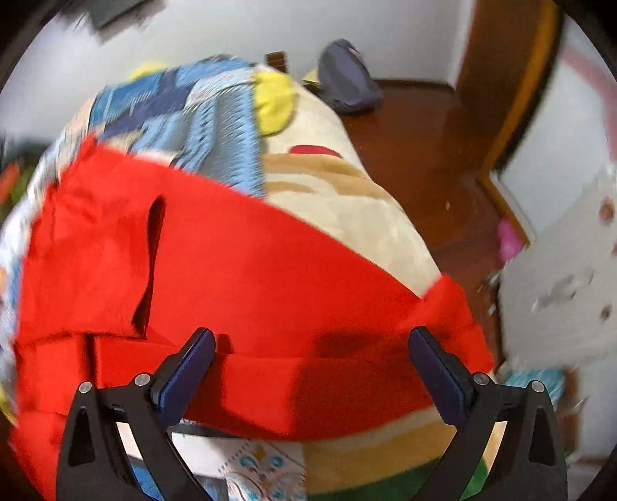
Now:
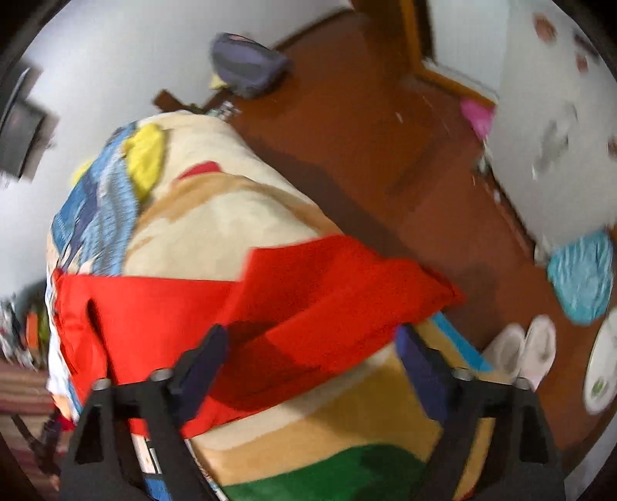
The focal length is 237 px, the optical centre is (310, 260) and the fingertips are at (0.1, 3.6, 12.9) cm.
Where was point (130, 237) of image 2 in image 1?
[261, 168]
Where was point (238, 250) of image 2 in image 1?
[408, 264]
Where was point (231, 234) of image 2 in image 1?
[400, 245]
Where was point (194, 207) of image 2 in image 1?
[363, 195]
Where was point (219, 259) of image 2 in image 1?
[393, 262]
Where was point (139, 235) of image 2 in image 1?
[283, 175]
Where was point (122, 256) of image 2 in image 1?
[255, 181]
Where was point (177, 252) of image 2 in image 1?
[352, 228]
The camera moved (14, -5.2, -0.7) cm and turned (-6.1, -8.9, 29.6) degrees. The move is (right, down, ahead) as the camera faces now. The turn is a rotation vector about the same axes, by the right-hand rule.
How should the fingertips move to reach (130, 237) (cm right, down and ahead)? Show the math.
Match in image 1: (261, 168)
Lens distortion: too large to triangulate
Depth by eye ≈ 20.1 cm
Right of the camera ≈ -19.6 cm
Down from the camera ≈ -2.4 cm
Offset = (right, down, depth) - fingertips = (-19.6, -2.4, 20.1) - (0.1, 3.6, 12.9) = (-19.7, -6.0, 7.2) cm
Would closing now pinch that exact spot? no
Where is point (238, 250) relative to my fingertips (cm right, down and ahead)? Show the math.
Match in image 1: (408, 264)
Lens distortion: small
With the camera's turn undone = (408, 264) rotated by (6.1, 8.9, -29.6) degrees = (436, 175)
Shift in x = 436 - 238 = 198 px
Pixels from centre = 436 - 310 = 126 px
Depth = (focal length · move right - pixels from centre · move ahead) / shift = (237 · 14 - 126 · (-0.7)) / 198 = (3318 - (-88.2)) / 198 = 3406.2 / 198 = 17.2 cm
Right of the camera ≈ -5.4 cm
Down from the camera ≈ -0.8 cm
Offset = (right, down, depth) - fingertips = (-5.4, -0.8, 17.2) - (0.1, 3.6, 12.9) = (-5.5, -4.4, 4.3) cm
Would closing now pinch that exact spot? no
